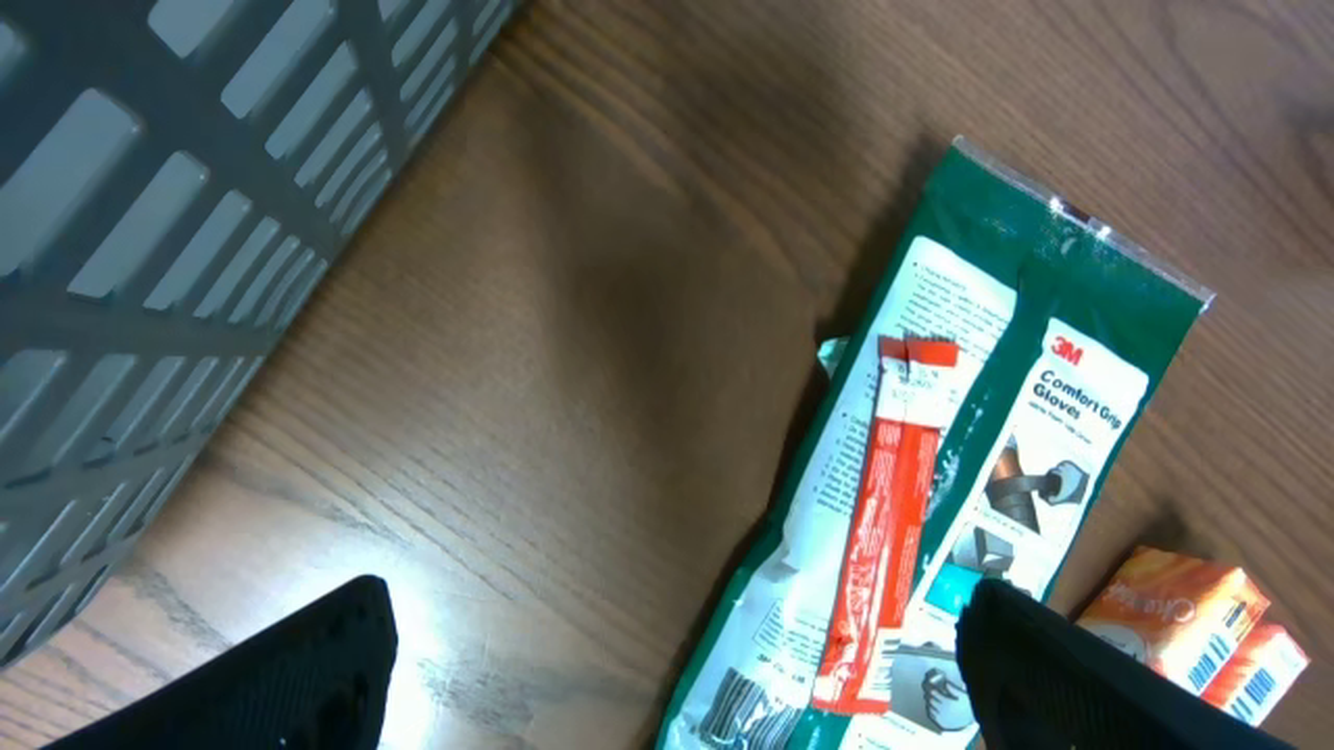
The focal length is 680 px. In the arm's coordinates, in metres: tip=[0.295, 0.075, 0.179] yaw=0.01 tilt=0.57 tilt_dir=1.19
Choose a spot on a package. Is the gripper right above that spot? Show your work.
Package: at (1016, 280)
Going straight down, the gripper lands at: (559, 487)
Gap right in the image ≈ 0.179 m
Gap up in the image ≈ 0.086 m
Image right, in the arm's axes = (cos(yaw), sin(yaw)) = (cos(0.01), sin(0.01)) = (1.000, 0.010)
Image up, in the arm's axes = (-sin(yaw), cos(yaw)) = (-0.010, 1.000)
Move = gap right × image right + gap up × image up = 0.179 × (1.000, 0.010) + 0.086 × (-0.010, 1.000) = (0.178, 0.088) m
New position = tip + move = (0.295, 0.075) + (0.178, 0.088) = (0.473, 0.163) m
Distance to move = √(0.178² + 0.088²) = 0.199 m
Lined up (within 0.02 m)? 0.199 ≥ 0.02, so no
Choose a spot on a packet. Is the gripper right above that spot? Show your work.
Packet: at (1247, 688)
Going straight down, the gripper lands at: (559, 487)
Gap right in the image ≈ 0.285 m
Gap up in the image ≈ -0.083 m
Image right, in the arm's axes = (cos(yaw), sin(yaw)) = (cos(0.01), sin(0.01)) = (1.000, 0.010)
Image up, in the arm's axes = (-sin(yaw), cos(yaw)) = (-0.010, 1.000)
Move = gap right × image right + gap up × image up = 0.285 × (1.000, 0.010) + (-0.083) × (-0.010, 1.000) = (0.286, -0.080) m
New position = tip + move = (0.295, 0.075) + (0.286, -0.080) = (0.581, -0.005) m
Distance to move = √(0.286² + (-0.080)²) = 0.297 m
Lined up (within 0.02 m)? 0.297 ≥ 0.02, so no
